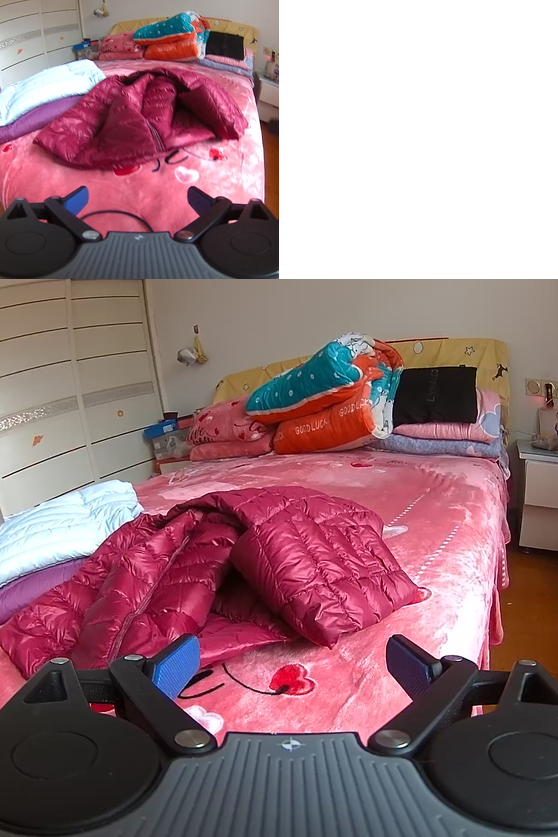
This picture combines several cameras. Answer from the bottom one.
- How far would I have to move to get from the spot at x=487, y=367 to the folded white jacket located at x=47, y=537 in a straight line (m)?
- 1.64 m
- What's the depth of the folded white jacket located at x=47, y=537 in this frame (m)?
- 0.50 m
- Which is farther from the spot the photo was taken from, the spot at x=131, y=591 or the spot at x=143, y=333?
- the spot at x=143, y=333
- How far is the spot at x=341, y=380 from me, looking through this camera (m)?
- 1.10 m
- The spot at x=141, y=314 or the spot at x=355, y=284, which one's closer?
- the spot at x=355, y=284
- From the camera's point of view, which is nearer: the spot at x=210, y=379 or the spot at x=487, y=367?
- the spot at x=487, y=367
- If you stretched a string from the spot at x=141, y=314 straight to the spot at x=143, y=333, how long would it be (m)?
- 0.18 m
